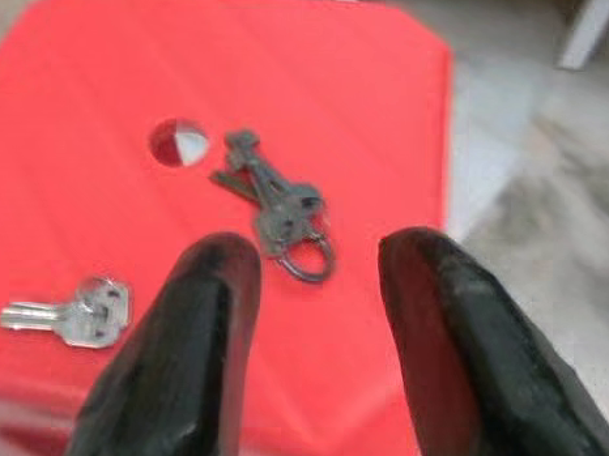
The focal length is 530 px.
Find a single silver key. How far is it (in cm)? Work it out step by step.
Pixel: (69, 314)
Edge pixels: (0, 313), (130, 313)
Apparent size = 130 - 0 = 130 px
True size ≈ 5.3 cm
Distance from the camera = focal length × true size / apparent size = 530 × 5.3 / 130 = 21.6 cm
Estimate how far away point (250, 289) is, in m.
0.086
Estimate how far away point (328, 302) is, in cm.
20.6
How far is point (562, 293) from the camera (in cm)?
70.8
